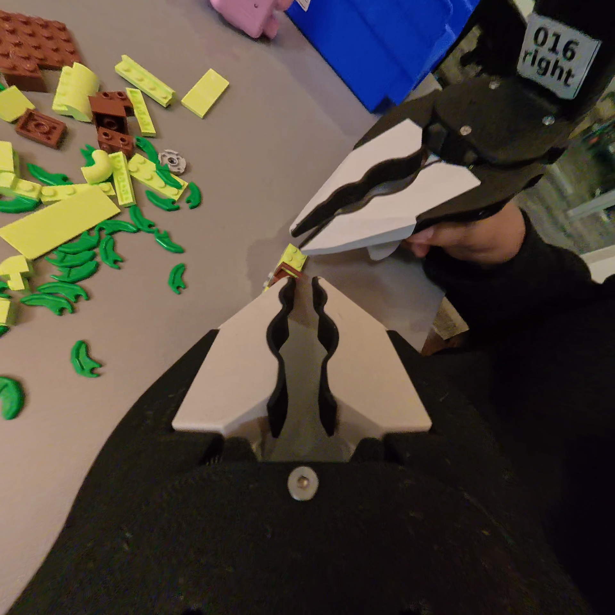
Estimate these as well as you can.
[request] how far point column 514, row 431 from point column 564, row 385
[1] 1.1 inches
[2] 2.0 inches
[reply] 2
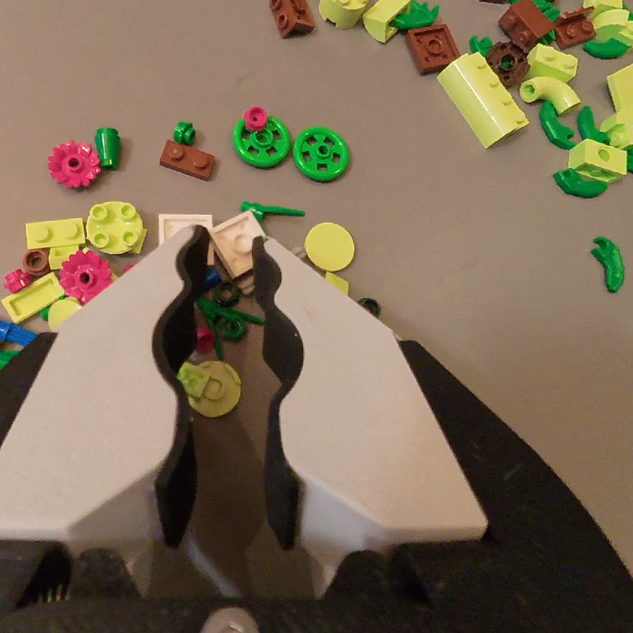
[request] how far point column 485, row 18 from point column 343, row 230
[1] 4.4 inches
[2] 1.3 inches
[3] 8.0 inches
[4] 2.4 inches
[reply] 1
